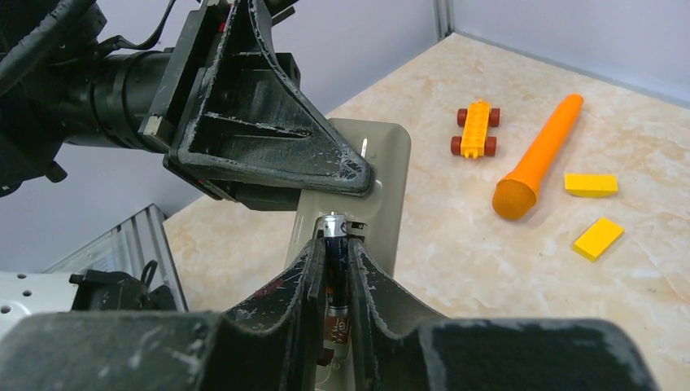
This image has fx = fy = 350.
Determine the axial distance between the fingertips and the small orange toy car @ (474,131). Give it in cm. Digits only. 32.4
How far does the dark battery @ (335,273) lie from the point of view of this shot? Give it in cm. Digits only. 13.4
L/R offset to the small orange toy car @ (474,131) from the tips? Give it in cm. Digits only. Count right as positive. 19.4
